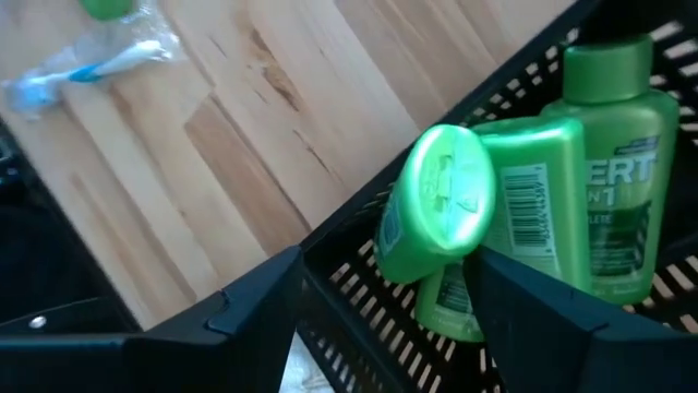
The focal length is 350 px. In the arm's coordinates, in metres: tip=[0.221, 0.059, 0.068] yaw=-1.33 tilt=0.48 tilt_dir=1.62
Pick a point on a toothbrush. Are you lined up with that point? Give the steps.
Toothbrush: pixel (33, 92)
Where the gripper would land: (446, 196)
Offset right in the picture ~ -0.312 m
Offset up in the picture ~ 0.050 m
Picture right, in the arm's axes = (cos(yaw), sin(yaw)) = (cos(-1.33), sin(-1.33)) = (0.238, -0.971)
Picture up, in the arm's axes = (-sin(yaw), cos(yaw)) = (0.971, 0.238)
Move = offset right * picture right + offset up * picture up = -0.312 * (0.238, -0.971) + 0.050 * (0.971, 0.238) = (-0.026, 0.315) m
Target = tip + move = (0.221, 0.059) + (-0.026, 0.315) = (0.195, 0.374) m
Length of the move = sqrt((-0.026)**2 + 0.315**2) = 0.316 m
Lined up (within 0.02 m)? 0.316 >= 0.02, so no
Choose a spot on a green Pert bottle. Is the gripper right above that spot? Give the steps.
Green Pert bottle: pixel (626, 112)
Where the gripper would land: (446, 196)
Offset right in the picture ~ 0.058 m
Offset up in the picture ~ 0.043 m
Picture right, in the arm's axes = (cos(yaw), sin(yaw)) = (cos(-1.33), sin(-1.33)) = (0.238, -0.971)
Picture up, in the arm's axes = (-sin(yaw), cos(yaw)) = (0.971, 0.238)
Move = offset right * picture right + offset up * picture up = 0.058 * (0.238, -0.971) + 0.043 * (0.971, 0.238) = (0.056, -0.046) m
Target = tip + move = (0.221, 0.059) + (0.056, -0.046) = (0.277, 0.013) m
Length of the move = sqrt(0.056**2 + (-0.046)**2) = 0.072 m
Lined up (within 0.02 m)? 0.072 >= 0.02, so no
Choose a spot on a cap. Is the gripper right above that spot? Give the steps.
Cap: pixel (606, 75)
Where the gripper would land: (446, 196)
Offset right in the picture ~ 0.051 m
Offset up in the picture ~ 0.053 m
Picture right, in the arm's axes = (cos(yaw), sin(yaw)) = (cos(-1.33), sin(-1.33)) = (0.238, -0.971)
Picture up, in the arm's axes = (-sin(yaw), cos(yaw)) = (0.971, 0.238)
Move = offset right * picture right + offset up * picture up = 0.051 * (0.238, -0.971) + 0.053 * (0.971, 0.238) = (0.064, -0.037) m
Target = tip + move = (0.221, 0.059) + (0.064, -0.037) = (0.285, 0.022) m
Length of the move = sqrt(0.064**2 + (-0.037)**2) = 0.074 m
Lined up (within 0.02 m)? 0.074 >= 0.02, so no
